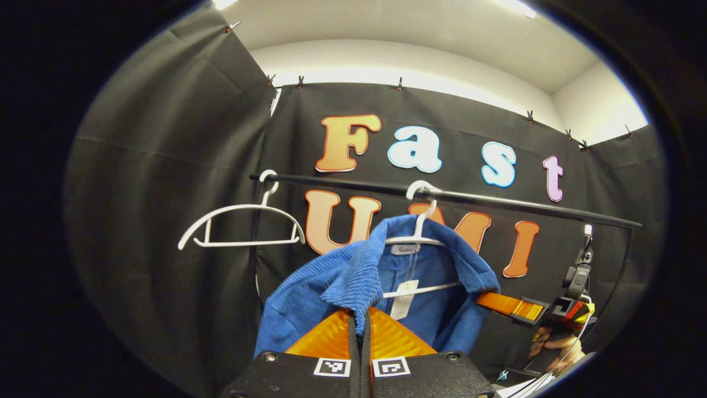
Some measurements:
the black rail at (501, 202) or the spot at pixel (401, 61) farther away - The spot at pixel (401, 61).
the paper tag at (404, 301) range from camera - 0.272 metres.
shallower of the spot at pixel (206, 212) and the spot at pixel (347, 69) - The spot at pixel (206, 212).
measured depth of the spot at pixel (312, 151) - 0.863 metres.
camera range to the spot at pixel (389, 271) - 0.273 metres.
closer to viewer the spot at pixel (355, 202) vs the spot at pixel (340, 324) - The spot at pixel (340, 324).
